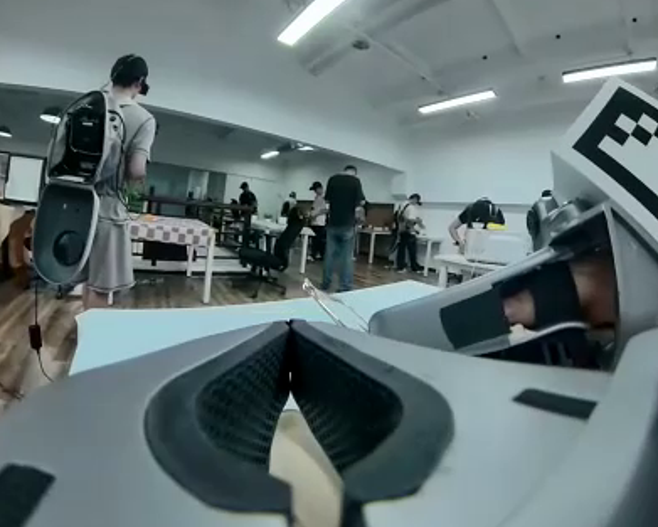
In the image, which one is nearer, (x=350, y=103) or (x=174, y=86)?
(x=174, y=86)

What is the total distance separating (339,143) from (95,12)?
413.6 centimetres

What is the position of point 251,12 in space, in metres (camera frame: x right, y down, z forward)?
(-0.872, -3.130, 2.100)

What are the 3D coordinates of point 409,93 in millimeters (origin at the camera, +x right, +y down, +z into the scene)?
(1520, -2833, 3734)

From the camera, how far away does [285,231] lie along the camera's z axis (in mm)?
3004

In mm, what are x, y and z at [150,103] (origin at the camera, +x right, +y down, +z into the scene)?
(-2102, -1830, 2130)

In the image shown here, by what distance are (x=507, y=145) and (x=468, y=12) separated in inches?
103.25

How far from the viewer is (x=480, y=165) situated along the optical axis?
166.85 inches

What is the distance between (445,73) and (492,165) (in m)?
1.898

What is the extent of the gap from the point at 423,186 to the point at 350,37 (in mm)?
3284

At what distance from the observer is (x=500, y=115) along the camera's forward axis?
377.7cm

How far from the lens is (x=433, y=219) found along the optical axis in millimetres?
5048

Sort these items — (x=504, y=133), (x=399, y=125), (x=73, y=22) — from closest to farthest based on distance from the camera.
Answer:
(x=73, y=22)
(x=504, y=133)
(x=399, y=125)

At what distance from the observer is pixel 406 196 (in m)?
5.287

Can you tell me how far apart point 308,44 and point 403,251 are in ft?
13.253

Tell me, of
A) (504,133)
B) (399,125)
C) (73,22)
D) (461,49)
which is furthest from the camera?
(399,125)

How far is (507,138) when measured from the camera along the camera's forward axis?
381.9 centimetres

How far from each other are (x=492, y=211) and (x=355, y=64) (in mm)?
3000

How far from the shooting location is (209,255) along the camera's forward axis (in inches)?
84.95

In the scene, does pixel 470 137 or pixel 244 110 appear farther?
pixel 470 137

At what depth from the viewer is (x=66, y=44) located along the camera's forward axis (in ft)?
3.984

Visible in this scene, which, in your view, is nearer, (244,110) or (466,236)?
(466,236)

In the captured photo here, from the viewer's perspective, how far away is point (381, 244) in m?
5.795
